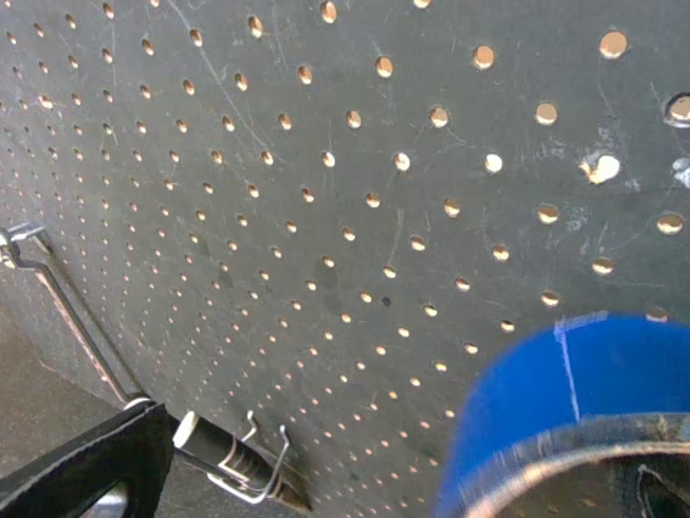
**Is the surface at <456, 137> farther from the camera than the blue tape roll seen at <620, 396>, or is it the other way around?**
the surface at <456, 137>

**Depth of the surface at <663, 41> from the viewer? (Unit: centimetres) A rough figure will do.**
roughly 8 cm

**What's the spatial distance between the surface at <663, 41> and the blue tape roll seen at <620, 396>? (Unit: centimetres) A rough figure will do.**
roughly 7 cm

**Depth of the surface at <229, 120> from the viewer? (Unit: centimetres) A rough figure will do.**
roughly 17 cm

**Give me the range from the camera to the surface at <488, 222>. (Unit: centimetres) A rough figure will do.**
roughly 13 cm

